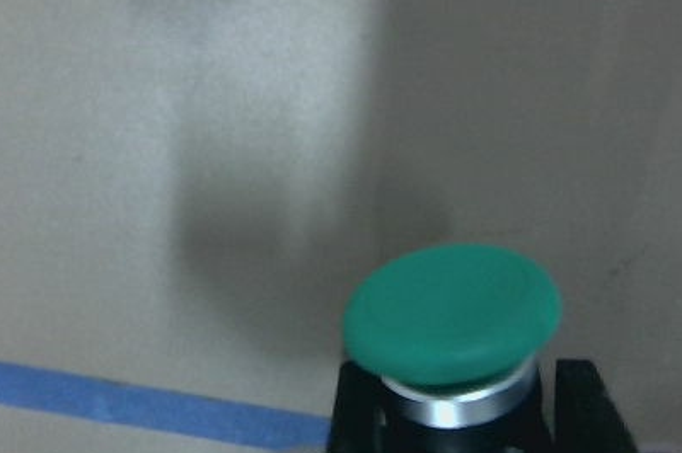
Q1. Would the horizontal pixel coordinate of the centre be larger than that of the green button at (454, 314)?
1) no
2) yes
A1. 1

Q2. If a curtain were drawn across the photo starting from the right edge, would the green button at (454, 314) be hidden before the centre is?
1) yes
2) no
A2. 1

